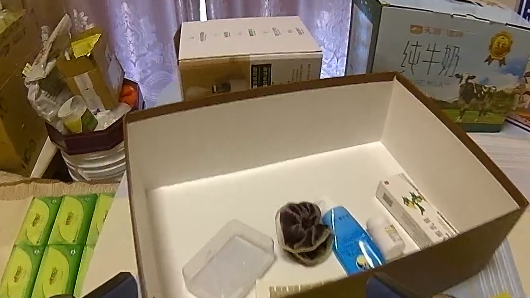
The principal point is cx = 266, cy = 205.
pos of the blue tube relative to cam, x right, y down, z forward, in centimetres
(10.2, 5.6, 38.2)

Report x, y, z in centimetres for the small white bottle, relative to the camera, with axes x right, y down, z forward.
(14.1, 4.8, 37.8)

Provide the 3D position vector of the dark scrunchie in the camera's frame, axes x right, y down, z forward, in centimetres.
(5.1, 4.1, 37.7)

